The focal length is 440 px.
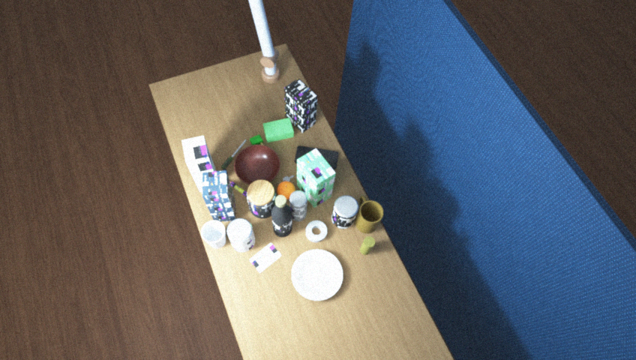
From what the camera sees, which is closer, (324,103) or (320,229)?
(320,229)

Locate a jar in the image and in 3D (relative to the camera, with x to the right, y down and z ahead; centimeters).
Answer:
[261,199], at (-17.1, 5.8, 131.7)

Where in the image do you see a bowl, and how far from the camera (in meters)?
(256, 164), 1.498 meters

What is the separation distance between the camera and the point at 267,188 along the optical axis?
133.4 cm

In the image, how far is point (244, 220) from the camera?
1.296 m

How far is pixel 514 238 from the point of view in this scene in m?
1.277

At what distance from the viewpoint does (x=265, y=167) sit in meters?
1.494

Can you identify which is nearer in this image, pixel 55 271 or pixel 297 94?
pixel 297 94

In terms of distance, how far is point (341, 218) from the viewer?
4.376 ft

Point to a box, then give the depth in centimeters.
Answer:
(315, 177), 128.9 centimeters

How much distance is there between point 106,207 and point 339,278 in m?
1.533

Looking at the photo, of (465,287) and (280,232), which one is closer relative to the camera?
(280,232)

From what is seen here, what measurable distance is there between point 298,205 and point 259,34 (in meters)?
0.598

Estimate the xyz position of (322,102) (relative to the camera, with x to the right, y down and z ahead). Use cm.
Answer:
(2.5, -47.3, 266.2)

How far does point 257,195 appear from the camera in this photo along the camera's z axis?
132.2cm

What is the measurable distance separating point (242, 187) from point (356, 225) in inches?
15.70

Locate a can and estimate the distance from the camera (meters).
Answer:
(241,235), 1.275 meters

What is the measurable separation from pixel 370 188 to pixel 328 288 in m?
1.075

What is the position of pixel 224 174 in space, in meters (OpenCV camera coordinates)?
(-0.267, -0.016, 1.247)

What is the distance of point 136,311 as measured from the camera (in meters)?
2.078

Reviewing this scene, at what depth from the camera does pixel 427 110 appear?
4.866 ft
